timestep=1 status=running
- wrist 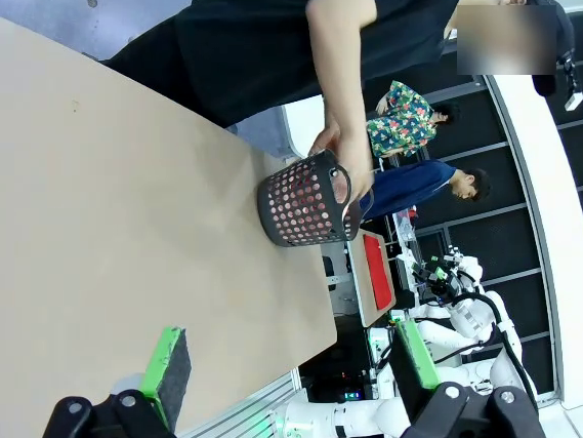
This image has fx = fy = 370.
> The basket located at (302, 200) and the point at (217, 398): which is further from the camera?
the basket located at (302, 200)
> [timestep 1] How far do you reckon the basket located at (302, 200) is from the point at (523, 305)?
~377.9 cm
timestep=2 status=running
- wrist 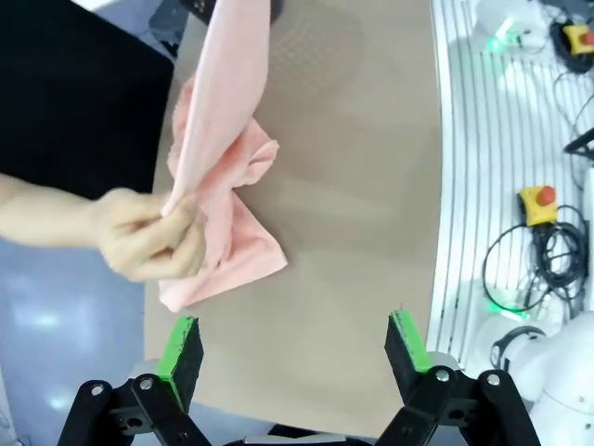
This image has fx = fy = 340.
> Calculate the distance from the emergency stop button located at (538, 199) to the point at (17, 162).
~100.7 cm
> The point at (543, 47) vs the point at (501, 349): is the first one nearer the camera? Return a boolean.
false
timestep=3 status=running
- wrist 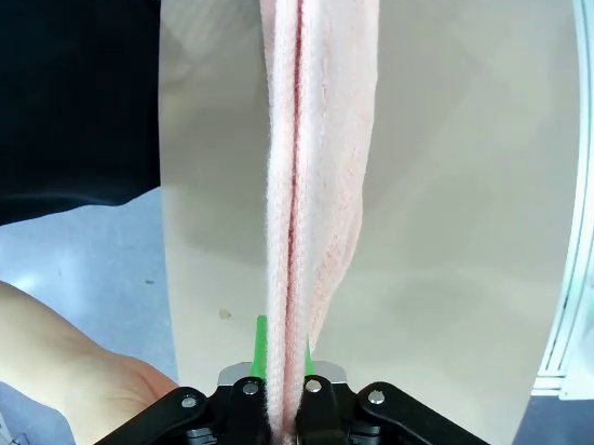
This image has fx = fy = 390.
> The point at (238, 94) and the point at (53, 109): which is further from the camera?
the point at (238, 94)
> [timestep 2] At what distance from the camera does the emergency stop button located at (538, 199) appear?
~58.5 cm
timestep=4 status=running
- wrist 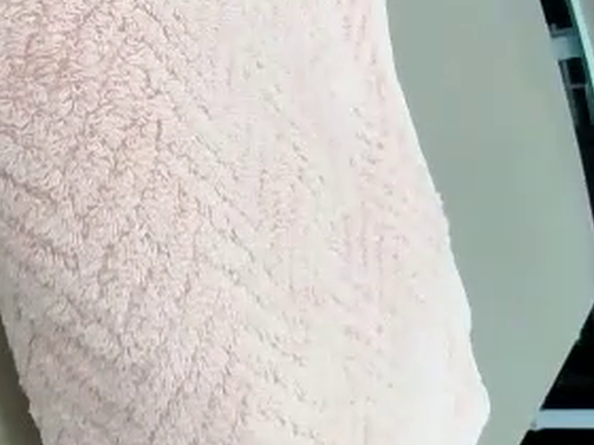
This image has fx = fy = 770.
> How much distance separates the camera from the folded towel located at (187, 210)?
~17.5 cm
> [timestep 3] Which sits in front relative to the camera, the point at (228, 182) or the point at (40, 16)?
the point at (40, 16)
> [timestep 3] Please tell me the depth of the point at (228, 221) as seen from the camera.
~56.2 cm
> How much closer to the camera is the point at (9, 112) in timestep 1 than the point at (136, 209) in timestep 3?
126.4 cm
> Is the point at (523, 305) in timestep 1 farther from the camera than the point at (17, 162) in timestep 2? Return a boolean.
true
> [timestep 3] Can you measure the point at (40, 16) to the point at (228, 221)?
~38.1 cm
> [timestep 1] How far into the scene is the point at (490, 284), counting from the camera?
~366.3 cm
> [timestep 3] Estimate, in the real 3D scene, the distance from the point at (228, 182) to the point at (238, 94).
~12.5 cm
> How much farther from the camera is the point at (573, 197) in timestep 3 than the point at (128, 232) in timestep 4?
27.0 cm
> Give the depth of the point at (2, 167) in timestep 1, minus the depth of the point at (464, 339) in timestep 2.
-33.4 cm
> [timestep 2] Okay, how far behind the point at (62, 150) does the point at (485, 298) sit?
~16.4 cm
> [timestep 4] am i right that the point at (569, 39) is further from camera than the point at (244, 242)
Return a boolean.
true
